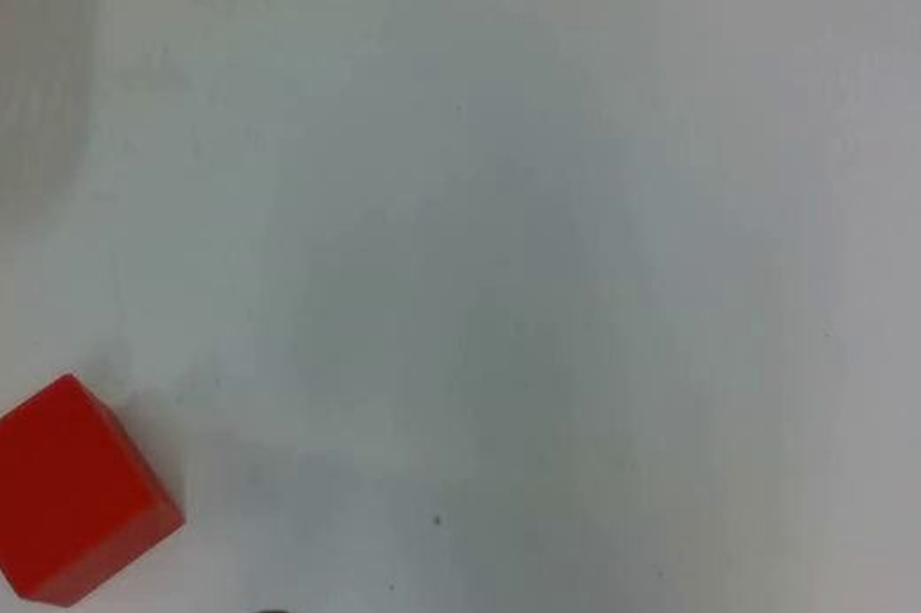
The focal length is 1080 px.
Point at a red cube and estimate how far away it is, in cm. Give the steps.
Position in the image: (59, 489)
Edge pixels: (18, 406), (126, 564)
Size in pixels = √((126 − 18)² + (564 − 406)²) = 191 px
Real size ≈ 6.1 cm
Depth = focal length × real size ÷ size in pixels = 1080 × 6.1 ÷ 191 = 34.5 cm
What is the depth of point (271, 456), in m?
0.372
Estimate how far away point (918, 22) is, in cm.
40.9
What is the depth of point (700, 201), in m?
0.392
